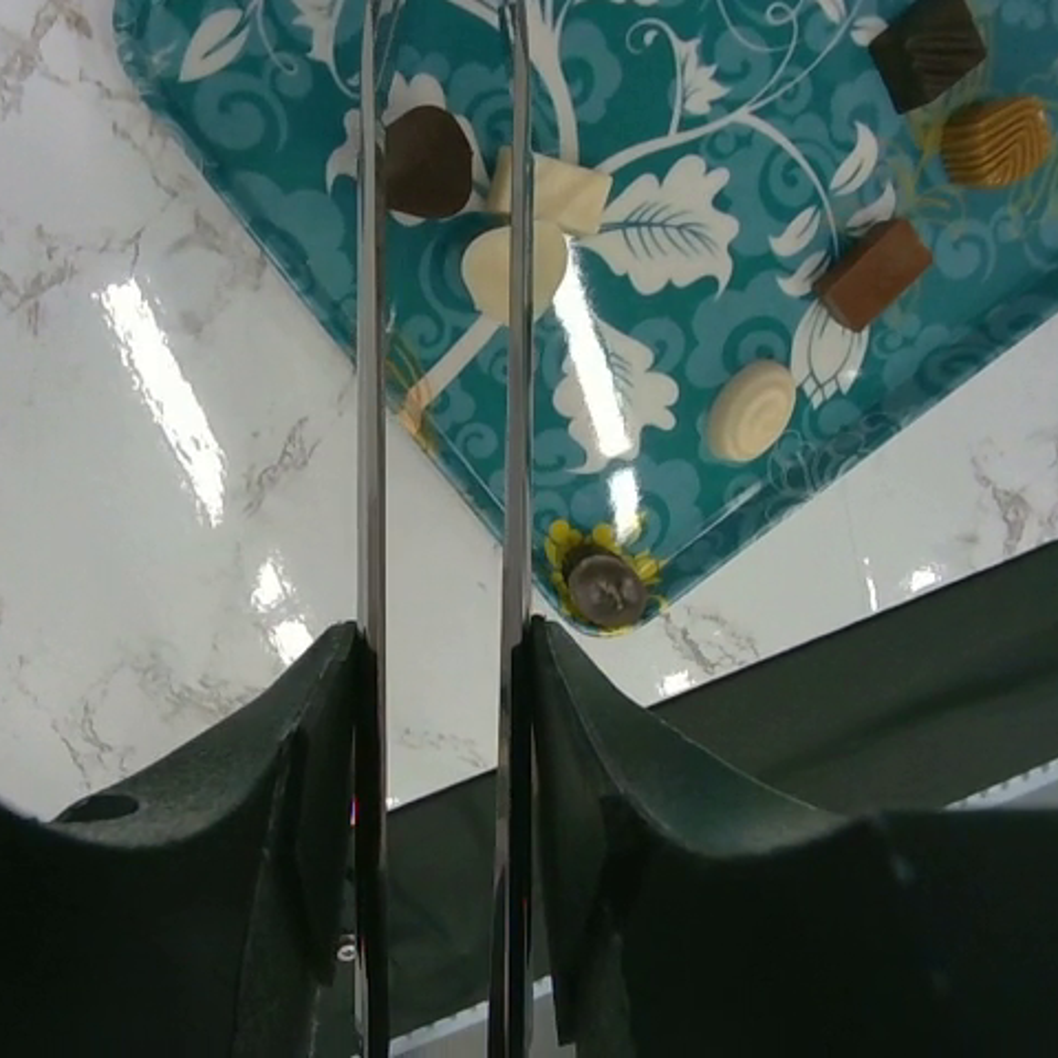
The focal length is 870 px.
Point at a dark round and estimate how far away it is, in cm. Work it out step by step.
Location: (426, 144)
Opposite edges: (384, 162), (470, 162)
Size in pixels = 470 - 384 = 86 px
True size ≈ 2.5 cm
Depth = focal length * true size / size in pixels = 870 * 2.5 / 86 = 25.3 cm
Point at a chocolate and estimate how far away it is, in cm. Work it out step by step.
Location: (882, 265)
Opposite edges: (830, 315), (915, 234)
Size in pixels = sqrt((915 - 830)^2 + (315 - 234)^2) = 117 px
True size ≈ 3.8 cm
Depth = focal length * true size / size in pixels = 870 * 3.8 / 117 = 28.3 cm
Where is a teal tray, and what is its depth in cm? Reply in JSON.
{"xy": [750, 137], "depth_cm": 28.4}
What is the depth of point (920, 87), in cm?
27.6
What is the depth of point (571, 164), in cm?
26.6
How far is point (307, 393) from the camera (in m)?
0.293
